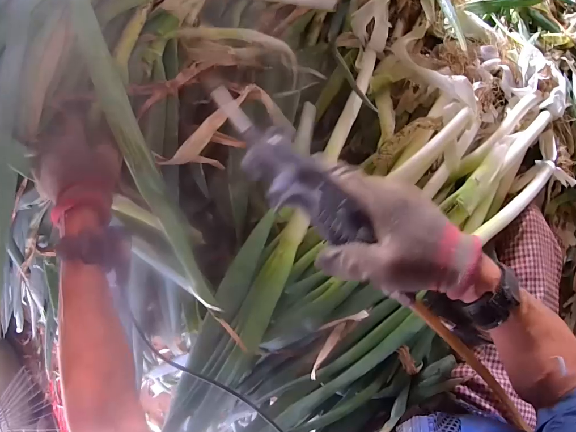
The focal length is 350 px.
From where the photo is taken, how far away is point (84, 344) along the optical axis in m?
0.246

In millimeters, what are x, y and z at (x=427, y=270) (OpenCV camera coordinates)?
(108, 41, 248)

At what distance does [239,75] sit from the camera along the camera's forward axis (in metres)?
0.519

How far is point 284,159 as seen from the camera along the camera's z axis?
30.6 centimetres

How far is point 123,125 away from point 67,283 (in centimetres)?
19.6

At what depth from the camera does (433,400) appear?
0.362m

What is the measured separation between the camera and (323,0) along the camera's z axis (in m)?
0.534

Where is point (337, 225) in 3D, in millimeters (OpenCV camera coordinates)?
(42, 8, 290)

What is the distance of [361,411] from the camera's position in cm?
43.2

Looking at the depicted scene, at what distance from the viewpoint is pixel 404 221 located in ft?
0.839

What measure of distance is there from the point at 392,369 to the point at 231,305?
231mm

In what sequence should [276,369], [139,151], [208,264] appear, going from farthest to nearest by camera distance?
[208,264] → [276,369] → [139,151]

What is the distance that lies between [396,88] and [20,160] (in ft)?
2.103

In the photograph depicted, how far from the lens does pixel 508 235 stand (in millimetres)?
470

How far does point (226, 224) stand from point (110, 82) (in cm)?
29.6

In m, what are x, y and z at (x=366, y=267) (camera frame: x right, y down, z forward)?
(0.061, 0.038, 0.259)

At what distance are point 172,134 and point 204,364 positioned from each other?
0.318m

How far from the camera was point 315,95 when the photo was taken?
57.2 cm

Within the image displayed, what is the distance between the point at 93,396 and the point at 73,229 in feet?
0.534

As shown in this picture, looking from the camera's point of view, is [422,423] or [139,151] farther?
[139,151]

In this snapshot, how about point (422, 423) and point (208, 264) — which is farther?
point (208, 264)

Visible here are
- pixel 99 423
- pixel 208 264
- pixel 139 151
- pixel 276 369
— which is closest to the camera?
pixel 99 423
